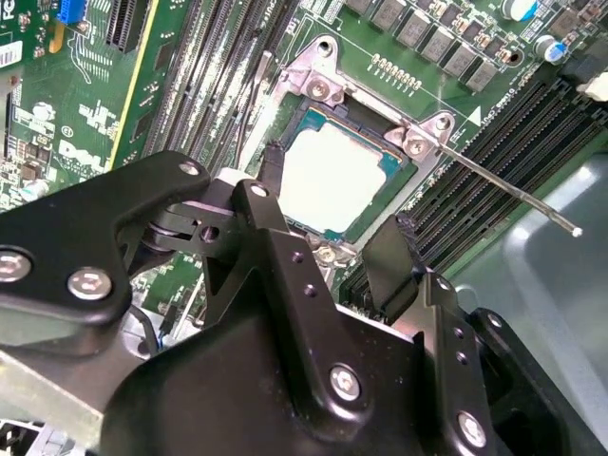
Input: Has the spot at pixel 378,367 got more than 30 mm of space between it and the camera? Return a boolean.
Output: True
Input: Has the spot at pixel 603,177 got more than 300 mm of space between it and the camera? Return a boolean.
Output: False
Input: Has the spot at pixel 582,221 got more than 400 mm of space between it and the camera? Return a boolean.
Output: False
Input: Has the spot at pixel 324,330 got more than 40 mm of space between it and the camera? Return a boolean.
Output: True
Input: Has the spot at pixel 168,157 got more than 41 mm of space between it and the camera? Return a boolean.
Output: True
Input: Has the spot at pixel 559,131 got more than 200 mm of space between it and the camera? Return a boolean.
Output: False
